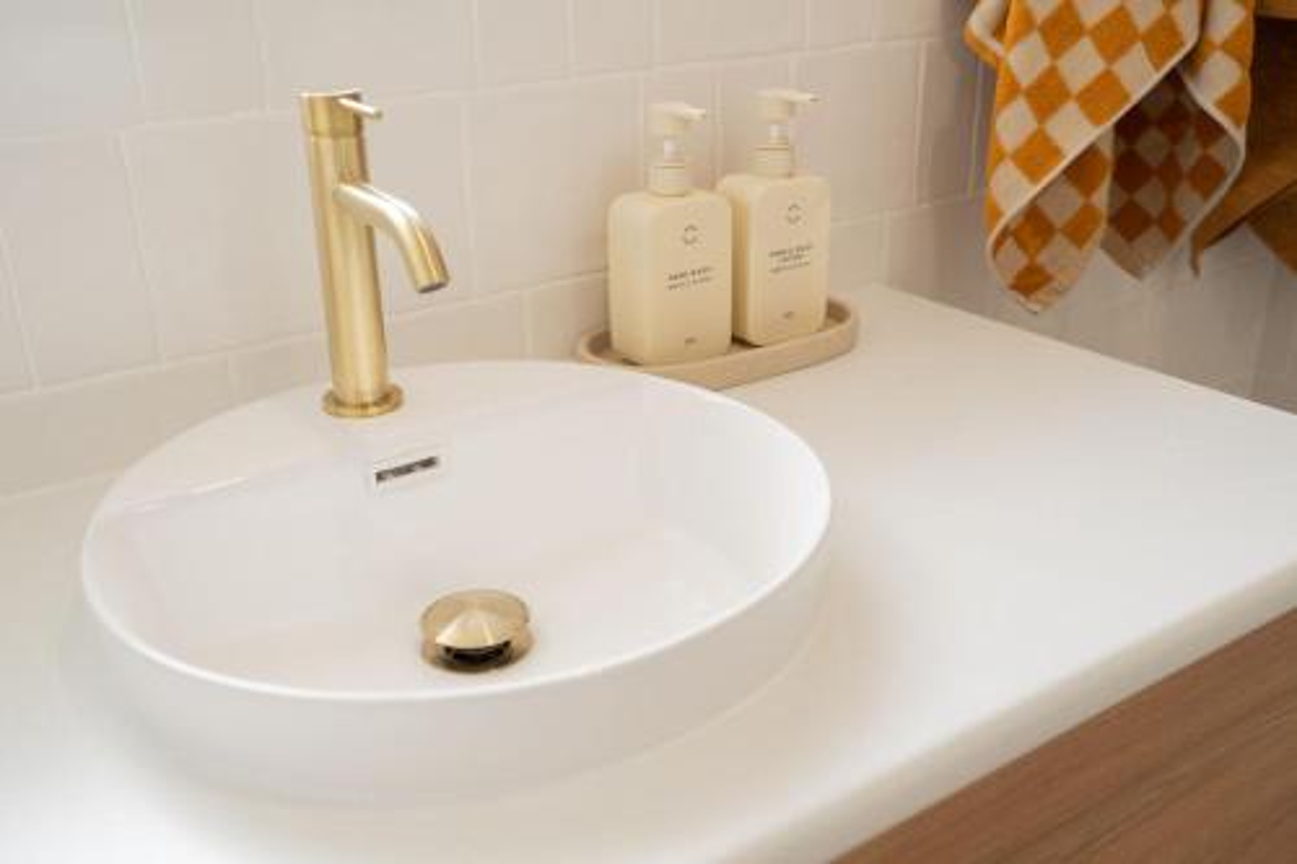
Operator: I'm curious how wide the gold sink drain stopper is. Use a full sentence.
Robot: The real-world width of the gold sink drain stopper is close to 6.3 cm.
Operator: What's the soap dispenser bottle seen at (670, 255)'s width? Use a full sentence.
Robot: To fit around the soap dispenser bottle seen at (670, 255), the fingers should spread 8.4 cm.
Operator: Give the true size of the white basin sink seen at (504, 504) along its longest axis. Use a full sentence.
Robot: At full length, the white basin sink seen at (504, 504) measures close to 43.8 cm.
Operator: Which one is less deep in the scene, the soap dispenser bottle seen at (670, 255) or the gold sink drain stopper? Use a full sentence.
Robot: Of the soap dispenser bottle seen at (670, 255) and the gold sink drain stopper, the lower depth value goes to the gold sink drain stopper.
Operator: How long is the brass faucet in reality? Use a full sentence.
Robot: The length of the brass faucet is about 19.3 cm.
Operator: what length is the soap dispenser bottle seen at (670, 255)
Use a full sentence.
Robot: At full length, the soap dispenser bottle seen at (670, 255) measures close to 17.8 cm.
